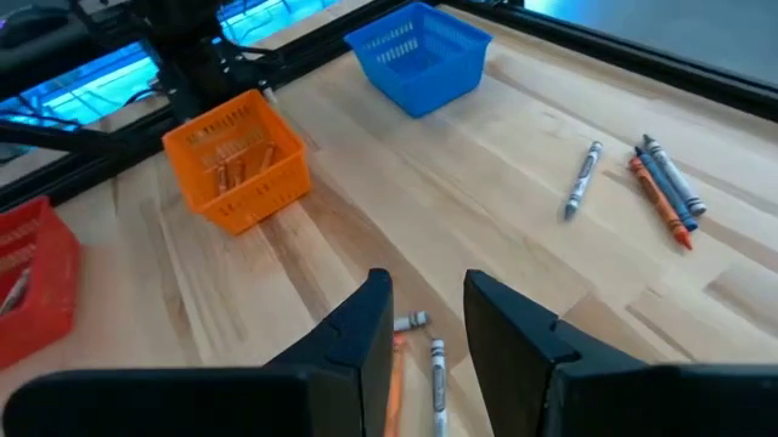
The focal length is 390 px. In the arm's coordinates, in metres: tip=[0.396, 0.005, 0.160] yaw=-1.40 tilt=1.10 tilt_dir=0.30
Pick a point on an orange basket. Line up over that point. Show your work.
Orange basket: at (238, 158)
Where the gripper would land: (483, 434)
Gap right in the image: about -0.241 m
Gap up in the image: about 0.297 m
Image right, in the arm's axes = (cos(yaw), sin(yaw)) = (cos(-1.40), sin(-1.40)) = (0.170, -0.985)
Image up, in the arm's axes = (-sin(yaw), cos(yaw)) = (0.985, 0.170)
Move = gap right * image right + gap up * image up = -0.241 * (0.170, -0.985) + 0.297 * (0.985, 0.170) = (0.252, 0.288) m
Goal = tip + move = (0.396, 0.005) + (0.252, 0.288) = (0.648, 0.293) m
Length of the move = sqrt(0.252^2 + 0.288^2) = 0.383 m
Lined up already (within 0.02 m)? 0.383 >= 0.02, so no
